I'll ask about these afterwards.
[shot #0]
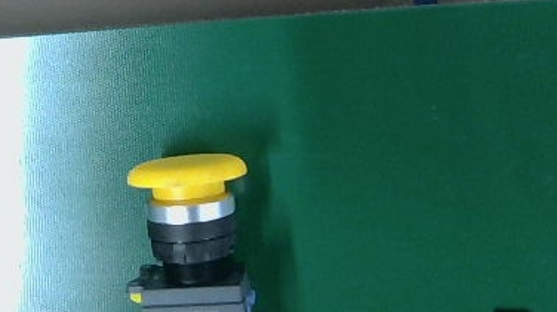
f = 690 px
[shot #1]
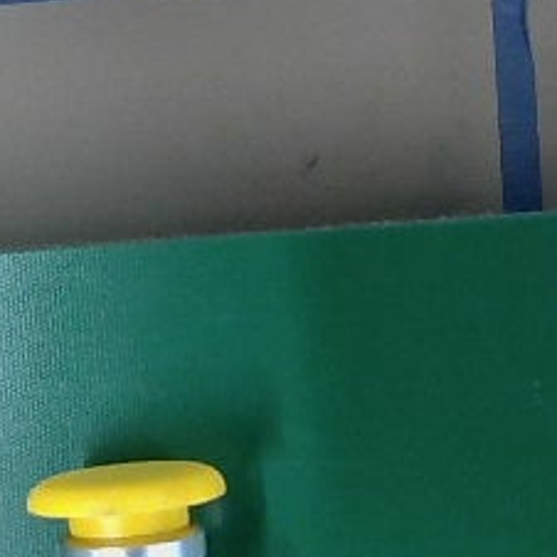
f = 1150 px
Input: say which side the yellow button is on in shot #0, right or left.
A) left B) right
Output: A)
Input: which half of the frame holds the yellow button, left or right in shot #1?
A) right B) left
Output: B)
